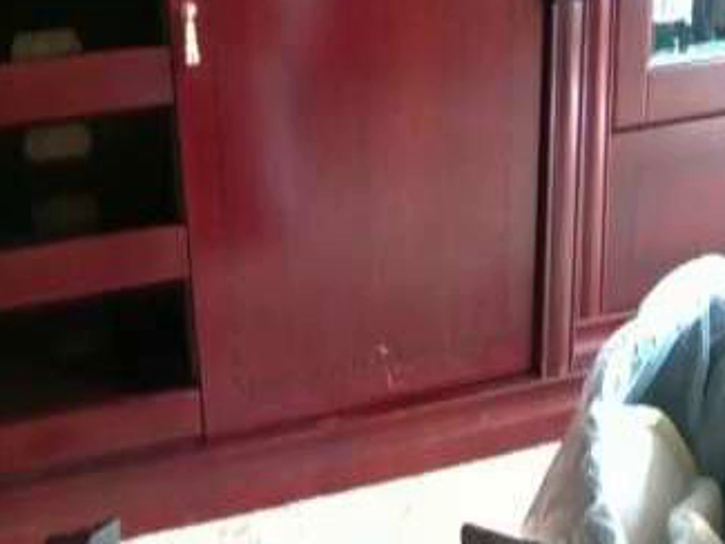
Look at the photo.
Prompt: Could you work out the distance between pixel (255, 293) and pixel (636, 45) in millimeters? Just the number.
Response: 624

Prompt: Could you work out the distance between pixel (708, 146) and pixel (719, 74) in millimeters? Just the number.
Response: 79

Prompt: Could you work out the distance between pixel (701, 449) and pixel (103, 502) in millimeters? Just the number.
Response: 682

Prompt: Estimate the distance from the camera to pixel (103, 502). Measure in millimeters. Just the number.
Response: 821

Prompt: How far into the scene is pixel (708, 146), counting from the camera in millimeters? Just the number.
Response: 1181

